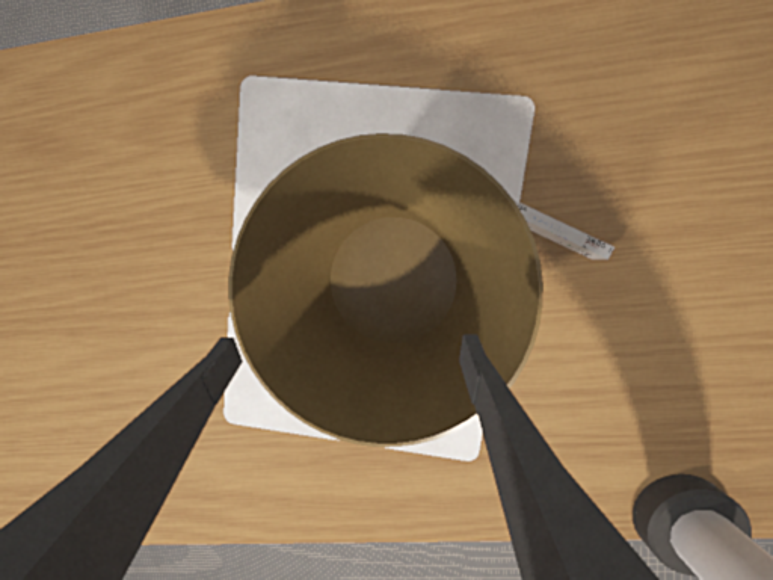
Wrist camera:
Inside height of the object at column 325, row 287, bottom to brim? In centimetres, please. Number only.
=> 12.5
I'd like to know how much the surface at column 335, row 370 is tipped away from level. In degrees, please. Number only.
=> 80
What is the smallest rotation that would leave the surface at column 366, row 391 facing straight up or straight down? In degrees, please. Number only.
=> 81
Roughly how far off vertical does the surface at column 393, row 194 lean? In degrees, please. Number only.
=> 11
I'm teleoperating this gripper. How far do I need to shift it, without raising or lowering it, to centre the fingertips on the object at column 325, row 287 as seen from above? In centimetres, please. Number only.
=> 2.1
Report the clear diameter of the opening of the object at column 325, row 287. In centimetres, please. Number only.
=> 16.5
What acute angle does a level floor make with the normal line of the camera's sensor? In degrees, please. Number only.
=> 82
